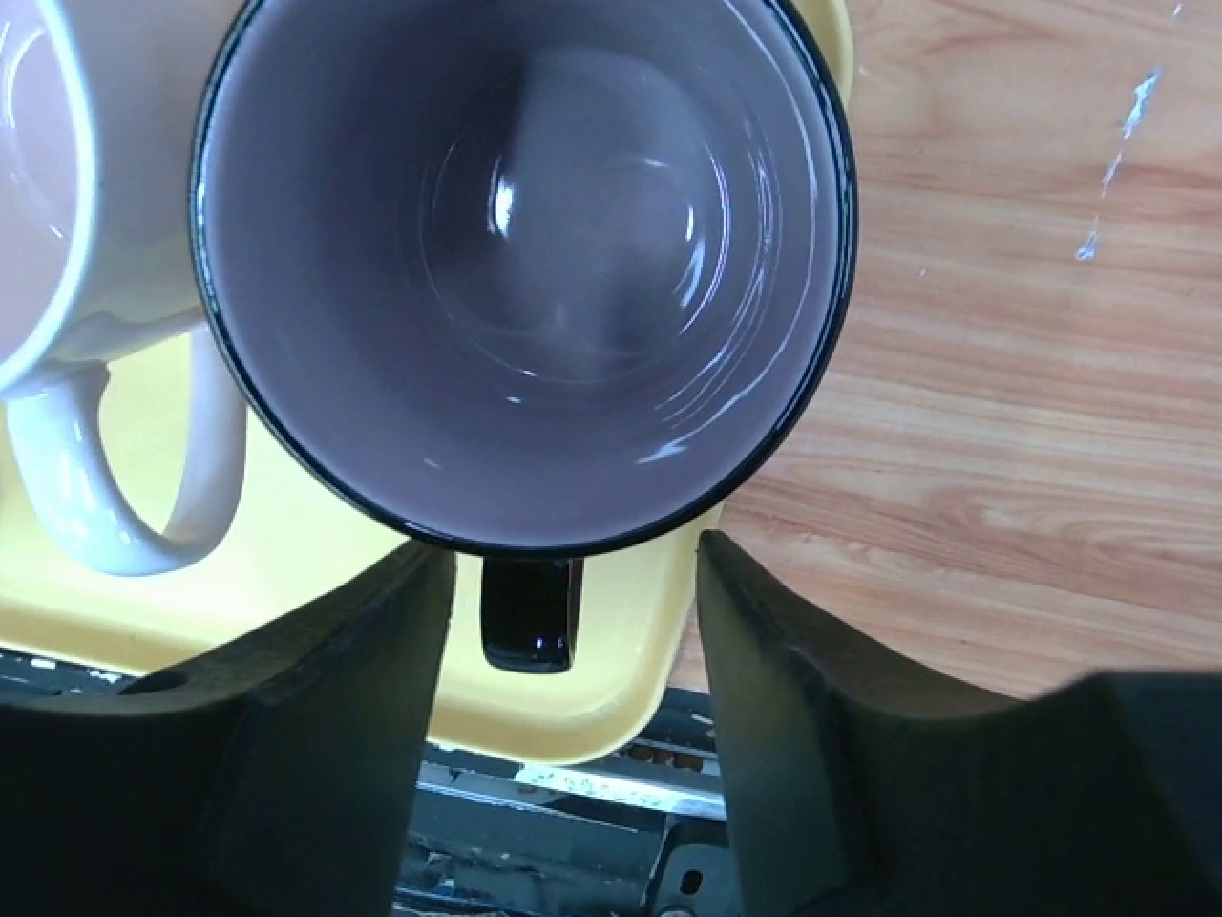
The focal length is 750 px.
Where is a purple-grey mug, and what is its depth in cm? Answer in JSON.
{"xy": [527, 247], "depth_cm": 16.6}
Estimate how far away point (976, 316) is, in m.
0.184
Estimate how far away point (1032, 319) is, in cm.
18.4
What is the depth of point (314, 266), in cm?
11.3
